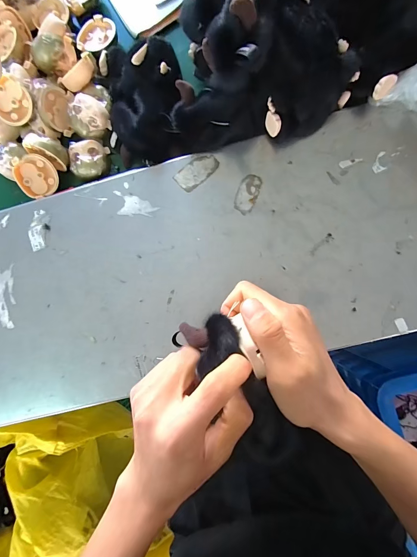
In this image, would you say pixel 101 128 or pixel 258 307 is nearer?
pixel 258 307

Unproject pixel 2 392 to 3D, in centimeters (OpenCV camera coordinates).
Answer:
(-22.7, 12.5, 32.1)

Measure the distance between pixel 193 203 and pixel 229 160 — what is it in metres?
0.061

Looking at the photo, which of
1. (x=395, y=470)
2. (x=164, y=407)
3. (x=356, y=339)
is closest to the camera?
(x=164, y=407)

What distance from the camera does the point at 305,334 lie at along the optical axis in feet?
0.717

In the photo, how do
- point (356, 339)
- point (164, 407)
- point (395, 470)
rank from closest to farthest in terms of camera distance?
point (164, 407), point (395, 470), point (356, 339)

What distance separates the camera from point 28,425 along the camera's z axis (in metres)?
0.427

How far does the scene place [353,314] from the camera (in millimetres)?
292

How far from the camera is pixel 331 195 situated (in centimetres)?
30.1

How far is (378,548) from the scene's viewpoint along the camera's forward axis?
11.59 inches

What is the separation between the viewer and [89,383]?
1.028 feet

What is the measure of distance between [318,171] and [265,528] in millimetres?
376

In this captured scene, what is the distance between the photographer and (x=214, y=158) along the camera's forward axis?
320 millimetres

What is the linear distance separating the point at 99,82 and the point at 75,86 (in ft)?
0.093

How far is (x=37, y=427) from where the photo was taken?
0.439 metres

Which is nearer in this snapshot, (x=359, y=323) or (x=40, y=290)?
(x=359, y=323)

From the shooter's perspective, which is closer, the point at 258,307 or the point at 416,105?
the point at 258,307

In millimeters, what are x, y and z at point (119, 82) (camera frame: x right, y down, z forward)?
(-105, -232, 344)

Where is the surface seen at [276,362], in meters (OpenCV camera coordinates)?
(0.047, 0.058, 0.200)

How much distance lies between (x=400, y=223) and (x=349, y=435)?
0.684 feet

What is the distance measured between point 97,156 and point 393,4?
338 mm

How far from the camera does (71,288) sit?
324 millimetres

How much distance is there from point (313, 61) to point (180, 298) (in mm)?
252
